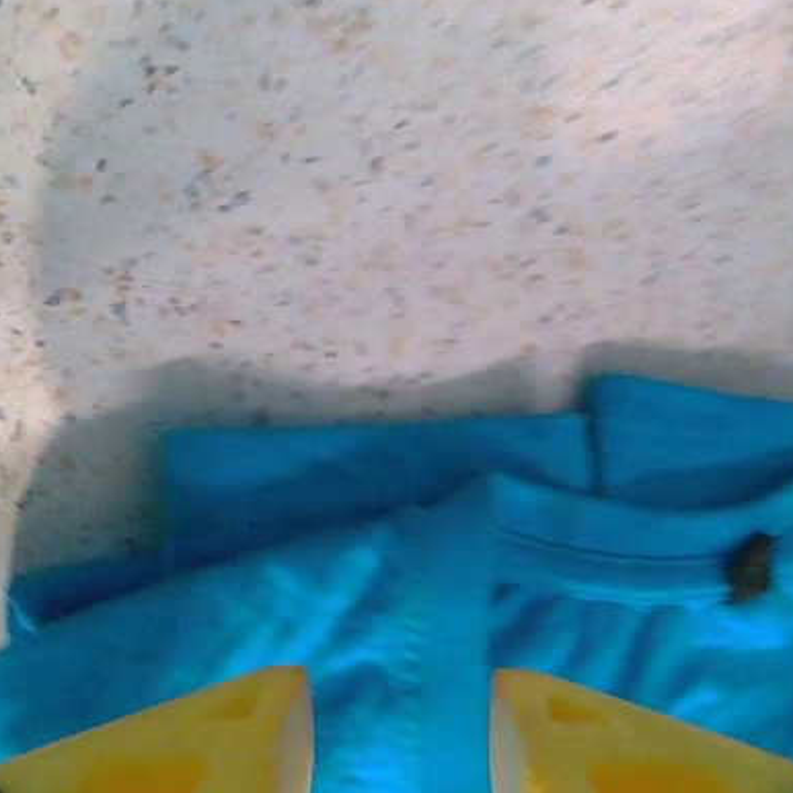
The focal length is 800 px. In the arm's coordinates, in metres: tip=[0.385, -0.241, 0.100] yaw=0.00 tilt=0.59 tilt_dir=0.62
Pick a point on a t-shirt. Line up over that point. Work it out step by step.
T-shirt: pixel (553, 584)
Spot straight below the gripper: (252, 574)
Error right in the picture ≈ 0.069 m
Error up in the picture ≈ -0.014 m
Picture right, in the arm's axes = (cos(yaw), sin(yaw)) = (cos(0.00), sin(0.00)) = (1.000, 0.000)
Picture up, in the arm's axes = (-sin(yaw), cos(yaw)) = (0.000, 1.000)
Move = error right · picture right + error up · picture up = 0.069 · (1.000, 0.000) + (-0.014) · (0.000, 1.000) = (0.069, -0.014) m
Goal = tip + move = (0.385, -0.241) + (0.069, -0.014) = (0.454, -0.255) m
Distance to move = √(0.069² + (-0.014)²) = 0.070 m
Lined up before moving (within 0.02 m)? 0.070 ≥ 0.02, so no
